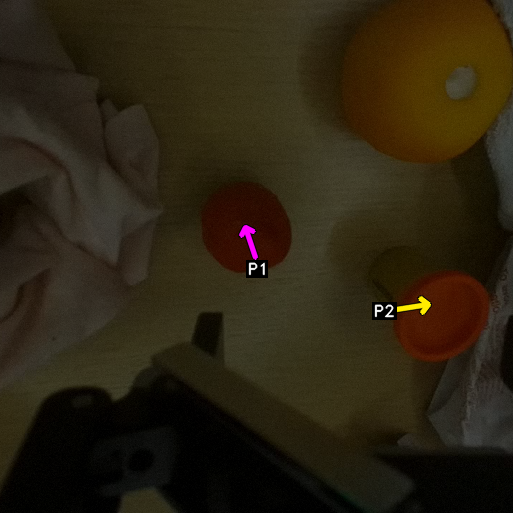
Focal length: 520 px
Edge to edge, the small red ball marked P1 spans 4.2 cm.
